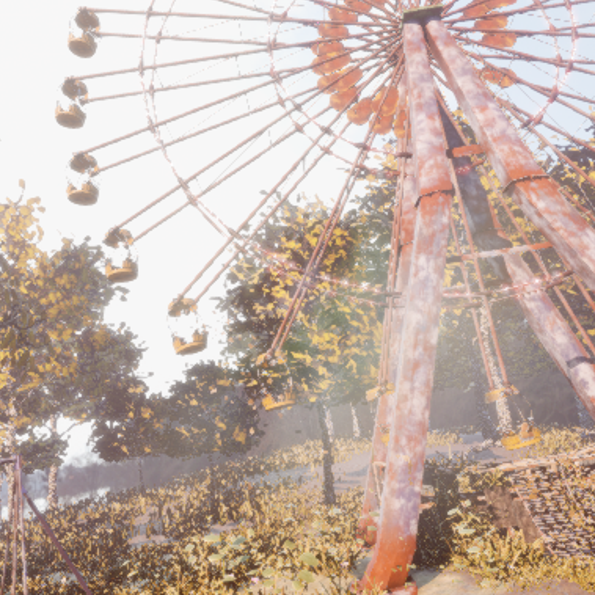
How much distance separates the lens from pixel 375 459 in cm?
2676

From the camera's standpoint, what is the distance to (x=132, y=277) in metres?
27.1

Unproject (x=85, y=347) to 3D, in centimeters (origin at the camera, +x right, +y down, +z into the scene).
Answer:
(-2003, 465, 4667)

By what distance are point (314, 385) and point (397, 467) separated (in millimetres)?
14162

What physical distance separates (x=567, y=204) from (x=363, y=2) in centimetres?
1917

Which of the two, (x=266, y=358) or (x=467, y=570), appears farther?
(x=266, y=358)

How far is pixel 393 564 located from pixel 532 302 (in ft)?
54.5

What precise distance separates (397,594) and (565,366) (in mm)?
16299

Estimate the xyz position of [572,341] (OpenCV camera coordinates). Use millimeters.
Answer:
(14566, 2274, 27552)

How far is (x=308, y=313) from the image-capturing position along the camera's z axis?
36.4 meters

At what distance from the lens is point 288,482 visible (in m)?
44.2

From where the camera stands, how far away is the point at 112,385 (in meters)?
56.2

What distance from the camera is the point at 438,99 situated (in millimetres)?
30079

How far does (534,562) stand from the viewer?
1675 centimetres

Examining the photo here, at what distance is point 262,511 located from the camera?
37021 mm

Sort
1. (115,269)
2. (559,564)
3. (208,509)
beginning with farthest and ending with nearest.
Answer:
1. (208,509)
2. (115,269)
3. (559,564)

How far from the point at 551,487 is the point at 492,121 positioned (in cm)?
1663

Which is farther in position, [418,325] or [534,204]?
[534,204]

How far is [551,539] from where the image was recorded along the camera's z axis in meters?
18.7

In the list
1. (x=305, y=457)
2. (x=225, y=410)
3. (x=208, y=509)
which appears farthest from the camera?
(x=305, y=457)

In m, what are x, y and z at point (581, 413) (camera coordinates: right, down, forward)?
(34.33, 13.94, 63.20)

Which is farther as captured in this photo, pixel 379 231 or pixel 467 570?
pixel 379 231

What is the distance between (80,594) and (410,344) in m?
18.7
